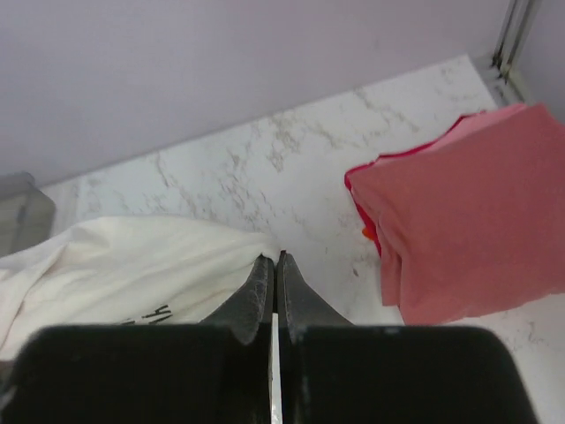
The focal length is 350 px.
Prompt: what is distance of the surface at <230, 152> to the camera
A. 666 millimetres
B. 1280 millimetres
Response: A.

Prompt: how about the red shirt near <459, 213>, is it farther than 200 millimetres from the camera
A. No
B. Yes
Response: B.

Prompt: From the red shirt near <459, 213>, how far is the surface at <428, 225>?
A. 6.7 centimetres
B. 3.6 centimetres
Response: B.

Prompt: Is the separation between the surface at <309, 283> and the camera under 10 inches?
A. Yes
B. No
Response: B.

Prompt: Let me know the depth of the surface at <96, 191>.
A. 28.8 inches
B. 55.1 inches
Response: A.

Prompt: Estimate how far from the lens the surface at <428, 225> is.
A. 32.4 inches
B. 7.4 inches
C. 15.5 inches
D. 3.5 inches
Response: C.

